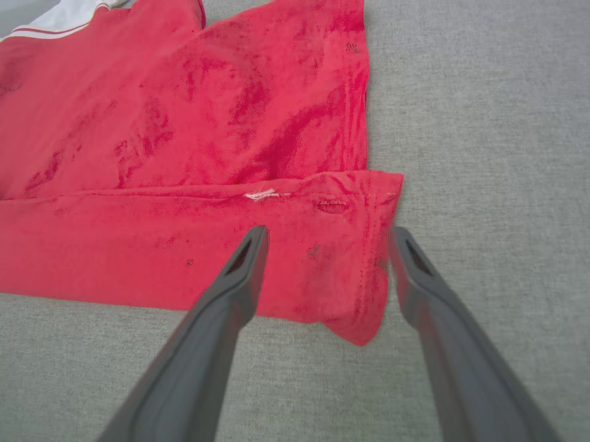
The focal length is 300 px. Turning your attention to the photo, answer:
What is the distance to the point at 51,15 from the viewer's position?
0.357 m

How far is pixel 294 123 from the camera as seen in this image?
18.8 cm

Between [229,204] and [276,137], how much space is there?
0.050 metres

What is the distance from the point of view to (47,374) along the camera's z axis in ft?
0.631

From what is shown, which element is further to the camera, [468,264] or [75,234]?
[75,234]

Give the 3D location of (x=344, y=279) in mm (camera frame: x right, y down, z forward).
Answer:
(26, 31, 160)

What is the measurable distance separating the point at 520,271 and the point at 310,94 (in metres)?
0.161

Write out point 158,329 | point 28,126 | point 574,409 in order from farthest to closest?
point 28,126
point 158,329
point 574,409

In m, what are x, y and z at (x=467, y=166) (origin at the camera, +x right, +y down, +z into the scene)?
(0.101, -0.032, 0.168)

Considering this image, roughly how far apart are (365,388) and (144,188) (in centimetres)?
17.9

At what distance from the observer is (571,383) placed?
129 millimetres

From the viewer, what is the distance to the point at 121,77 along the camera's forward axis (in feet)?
0.857

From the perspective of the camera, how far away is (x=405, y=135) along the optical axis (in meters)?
0.182

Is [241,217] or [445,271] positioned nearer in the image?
[445,271]

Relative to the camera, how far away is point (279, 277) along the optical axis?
0.165m

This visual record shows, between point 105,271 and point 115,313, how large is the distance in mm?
26

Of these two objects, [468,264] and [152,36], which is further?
[152,36]

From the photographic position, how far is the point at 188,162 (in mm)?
207

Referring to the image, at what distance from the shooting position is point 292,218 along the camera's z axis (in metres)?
0.174

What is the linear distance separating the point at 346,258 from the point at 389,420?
8.3 cm

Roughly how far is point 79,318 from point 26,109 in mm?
205

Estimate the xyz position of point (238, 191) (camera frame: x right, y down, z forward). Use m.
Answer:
(-0.033, -0.018, 0.183)

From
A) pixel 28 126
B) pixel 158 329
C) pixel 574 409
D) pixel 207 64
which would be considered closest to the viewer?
pixel 574 409
